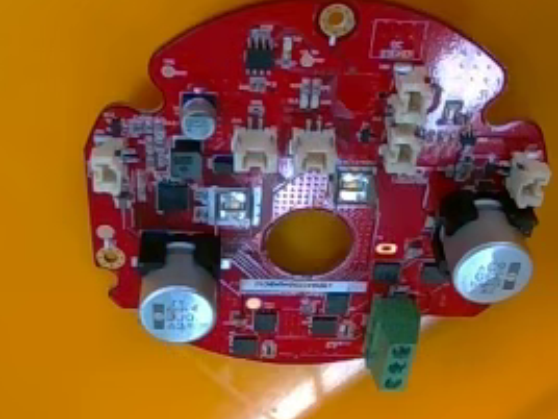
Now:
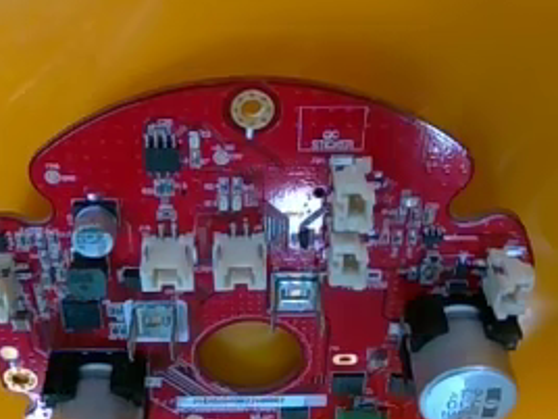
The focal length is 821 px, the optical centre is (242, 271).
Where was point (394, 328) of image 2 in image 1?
[430, 220]
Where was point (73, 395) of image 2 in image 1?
[164, 263]
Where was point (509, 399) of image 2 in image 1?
[526, 272]
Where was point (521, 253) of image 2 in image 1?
[539, 155]
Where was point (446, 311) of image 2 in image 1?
[475, 203]
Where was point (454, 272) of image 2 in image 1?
[483, 171]
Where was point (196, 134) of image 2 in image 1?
[290, 39]
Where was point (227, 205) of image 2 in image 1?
[307, 103]
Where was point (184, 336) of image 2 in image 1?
[256, 221]
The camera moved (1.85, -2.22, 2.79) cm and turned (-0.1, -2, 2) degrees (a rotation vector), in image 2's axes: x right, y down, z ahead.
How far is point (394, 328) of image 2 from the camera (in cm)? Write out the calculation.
Match in image 1: (430, 220)
Lens distortion: small
With the camera's turn undone = (430, 220) rotated by (0.1, 2, -2) degrees = (458, 211)
Parallax in y = 211 - 328 = -117 px
Pixels from centre = 211 - 271 = -60 px
Depth = (focal length · move down - pixels from centre · move ahead) / parallax = (821 · (-2.22) - (-60) · 2.79) / (-117) = (-1822.62 - (-167.4)) / (-117) = -1655.22 / (-117) = 14.1 cm
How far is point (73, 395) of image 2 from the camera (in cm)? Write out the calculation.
Match in image 1: (164, 263)
Lens distortion: small
With the camera's turn undone = (164, 263) rotated by (0.1, 2, -2) degrees = (193, 264)
Parallax in y = 264 - 395 = -131 px
Pixels from centre = 264 - 271 = -7 px
Depth = (focal length · move down - pixels from centre · move ahead) / parallax = (821 · (-2.22) - (-7) · 2.79) / (-131) = (-1822.62 - (-19.53)) / (-131) = -1803.09 / (-131) = 13.8 cm
